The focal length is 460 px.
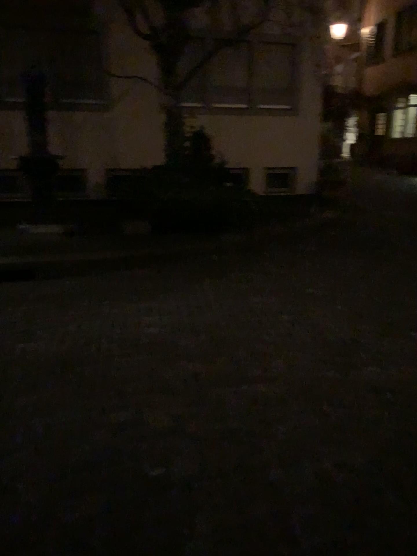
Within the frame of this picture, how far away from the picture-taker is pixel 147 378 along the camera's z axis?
269 centimetres

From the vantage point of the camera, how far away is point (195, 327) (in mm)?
3428

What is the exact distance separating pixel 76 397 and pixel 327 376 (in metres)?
1.45

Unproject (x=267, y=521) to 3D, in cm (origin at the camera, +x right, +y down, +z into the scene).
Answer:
(22, 91, 169)

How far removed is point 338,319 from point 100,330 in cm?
182

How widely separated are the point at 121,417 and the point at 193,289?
2116mm

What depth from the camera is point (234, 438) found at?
7.06 feet

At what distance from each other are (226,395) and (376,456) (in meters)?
0.82

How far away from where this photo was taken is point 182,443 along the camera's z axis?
6.93 feet

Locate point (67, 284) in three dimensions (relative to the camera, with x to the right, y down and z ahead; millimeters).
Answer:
(-1357, 122, 4465)

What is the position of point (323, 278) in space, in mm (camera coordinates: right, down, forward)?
(1167, 62, 4645)

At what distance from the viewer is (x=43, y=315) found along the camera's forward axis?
12.0 ft

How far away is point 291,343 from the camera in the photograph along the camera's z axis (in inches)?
125

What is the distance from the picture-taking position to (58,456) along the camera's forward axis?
2.01 metres

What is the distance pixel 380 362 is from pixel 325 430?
881 mm

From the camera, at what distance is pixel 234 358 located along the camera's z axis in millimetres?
2953

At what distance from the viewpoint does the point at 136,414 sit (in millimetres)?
2328
